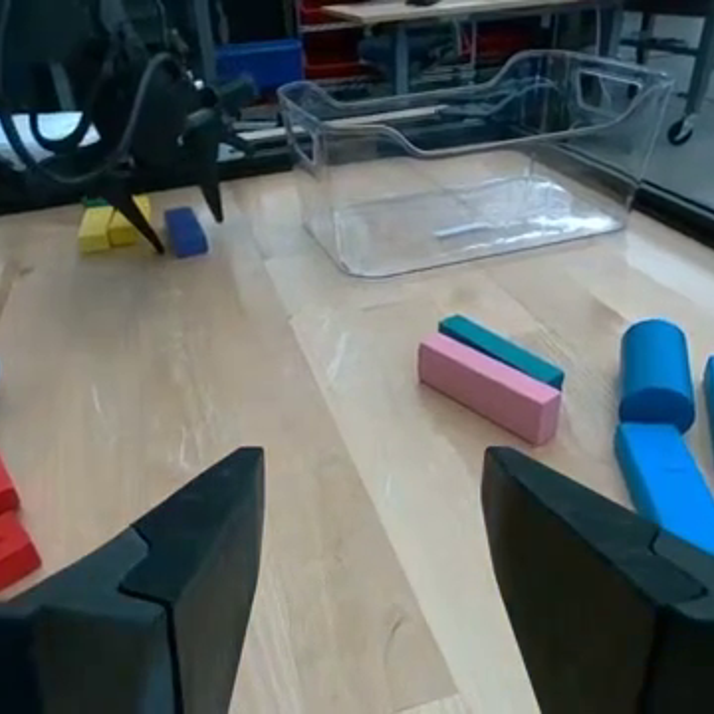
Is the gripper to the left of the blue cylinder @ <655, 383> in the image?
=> Yes
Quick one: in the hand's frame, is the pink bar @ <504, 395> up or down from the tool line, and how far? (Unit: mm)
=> Down by 64 mm
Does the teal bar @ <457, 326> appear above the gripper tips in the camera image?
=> Yes
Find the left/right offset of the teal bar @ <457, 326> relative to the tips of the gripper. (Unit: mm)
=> Right by 63 mm
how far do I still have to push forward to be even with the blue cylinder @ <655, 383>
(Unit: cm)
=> About 16.2 cm
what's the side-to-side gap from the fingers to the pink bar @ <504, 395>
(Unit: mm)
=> Right by 76 mm
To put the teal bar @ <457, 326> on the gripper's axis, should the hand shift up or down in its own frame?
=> Down
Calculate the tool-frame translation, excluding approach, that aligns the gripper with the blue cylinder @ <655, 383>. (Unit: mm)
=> Right by 137 mm; down by 52 mm
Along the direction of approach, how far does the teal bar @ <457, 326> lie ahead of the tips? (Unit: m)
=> About 0.226 m
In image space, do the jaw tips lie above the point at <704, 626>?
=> Yes
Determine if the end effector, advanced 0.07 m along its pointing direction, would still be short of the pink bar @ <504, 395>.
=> Yes
